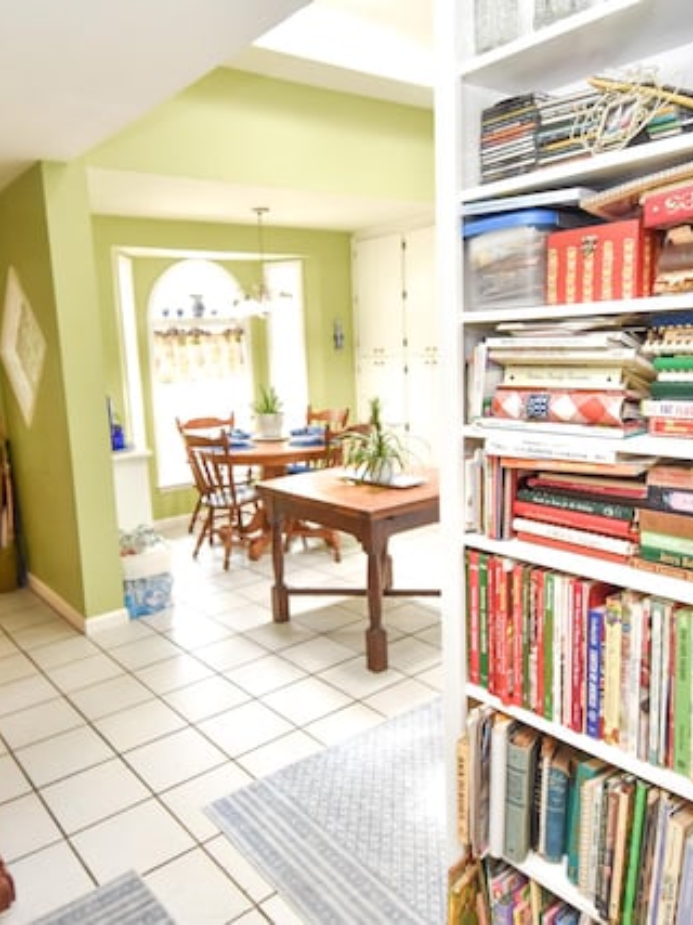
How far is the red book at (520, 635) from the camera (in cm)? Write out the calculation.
Edges: (522, 563), (521, 705)
Actual size ≈ 28.8 cm
Apparent size = √((522 − 521)² + (705 − 563)²) = 142 px
Focal length ≈ 710 px
Depth = focal length × actual size ÷ apparent size = 710 × 28.8 ÷ 142 = 144.0 cm
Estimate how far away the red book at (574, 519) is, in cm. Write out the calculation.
Edges: (513, 508), (636, 531)
Actual size ≈ 23.8 cm
Apparent size = √((636 − 513)² + (531 − 508)²) = 125 px
Depth = focal length × actual size ÷ apparent size = 710 × 23.8 ÷ 125 = 135.2 cm
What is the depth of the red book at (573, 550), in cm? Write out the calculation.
Edges: (515, 535), (631, 561)
Actual size ≈ 22.8 cm
Apparent size = √((631 − 515)² + (561 − 535)²) = 119 px
Depth = focal length × actual size ÷ apparent size = 710 × 22.8 ÷ 119 = 136.0 cm
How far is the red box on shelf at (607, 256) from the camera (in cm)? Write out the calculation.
Edges: (545, 261), (655, 261)
Actual size ≈ 19.1 cm
Apparent size = 655 − 545 = 110 px
Depth = focal length × actual size ÷ apparent size = 710 × 19.1 ÷ 110 = 123.3 cm
